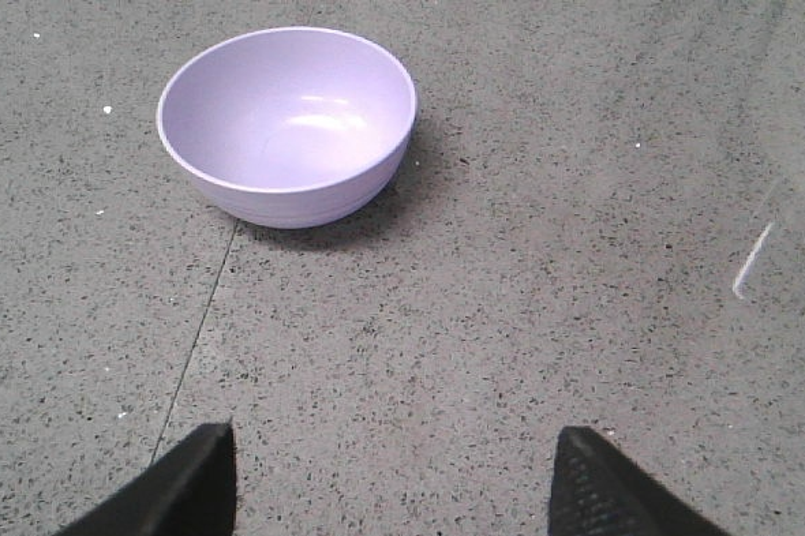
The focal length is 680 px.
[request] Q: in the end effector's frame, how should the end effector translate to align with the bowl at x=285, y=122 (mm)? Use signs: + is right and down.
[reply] (-64, -28)
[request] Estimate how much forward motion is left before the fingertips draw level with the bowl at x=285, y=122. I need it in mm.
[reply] 316
